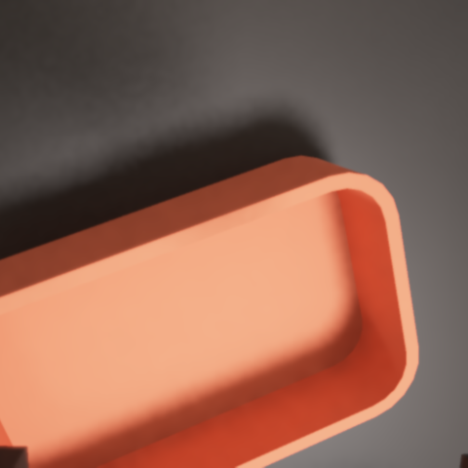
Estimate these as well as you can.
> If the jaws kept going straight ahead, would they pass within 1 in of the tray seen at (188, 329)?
yes
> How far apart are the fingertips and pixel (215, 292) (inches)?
2.8 in
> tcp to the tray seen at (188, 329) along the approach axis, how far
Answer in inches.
2.7 in
